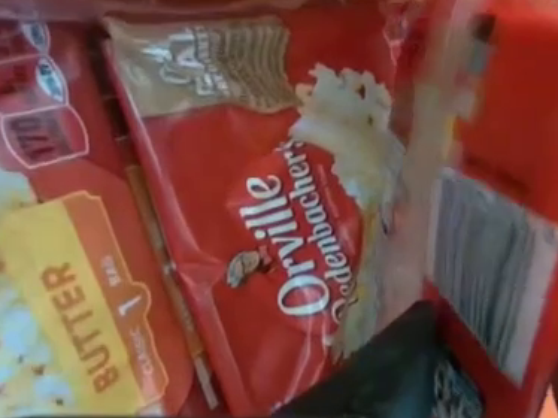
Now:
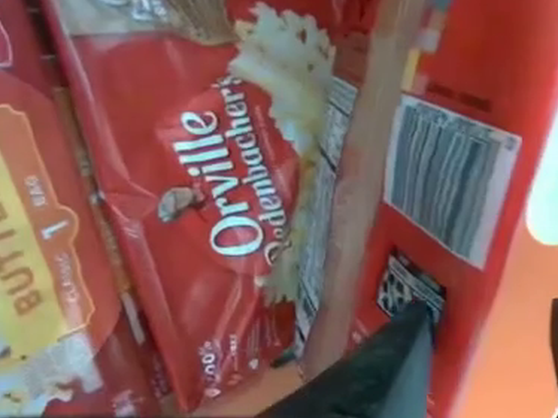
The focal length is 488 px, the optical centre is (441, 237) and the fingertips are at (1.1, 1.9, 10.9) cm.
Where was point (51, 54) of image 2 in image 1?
[124, 135]
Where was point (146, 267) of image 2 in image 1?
[217, 332]
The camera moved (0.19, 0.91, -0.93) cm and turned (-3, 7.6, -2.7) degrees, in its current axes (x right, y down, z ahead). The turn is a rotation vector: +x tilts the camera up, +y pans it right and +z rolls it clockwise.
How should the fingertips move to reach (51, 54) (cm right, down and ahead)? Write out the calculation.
Same point in image 1: (124, 135)
Lens distortion: small
Without the rotation = (124, 135) rotated by (3, -7.6, 2.7) degrees = (24, 77)
Disparity in x = 24 − 51 = -27 px
Pixels from centre = 24 − 441 = -417 px
Depth = (focal length × move right − pixels from centre × move ahead) ÷ disparity = (488 × 0.19 − (-417) × (-0.93)) ÷ (-27) = (92.72 − 387.81) ÷ (-27) = -295.09 ÷ (-27) = 10.9 cm
Right of the camera = (x − centre x) × depth ÷ focal length = (51 − 441) × 10.9 ÷ 488 = -8.7 cm
Down from the camera = (y − centre y) × depth ÷ focal length = (54 − 237) × 10.9 ÷ 488 = -4.1 cm
Offset = (right, down, depth) − fingertips = (-8.7, -4.1, 10.9) − (1.1, 1.9, 10.9) = (-9.8, -6.0, 0.0) cm
Between the fingers? no
